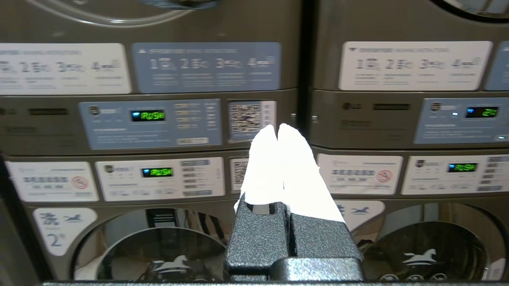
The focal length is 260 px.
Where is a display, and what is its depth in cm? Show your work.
Position in the image: (140, 115)
Endpoints: (131, 116), (164, 115)
Apparent size = √((164 − 131)² + (116 − 115)²) = 33 px
Actual size ≈ 6.7 cm
Distance = focal length × actual size / apparent size = 260 × 6.7 / 33 = 52.8 cm
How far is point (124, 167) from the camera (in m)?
0.56
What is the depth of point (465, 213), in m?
0.66
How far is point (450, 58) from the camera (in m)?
0.50
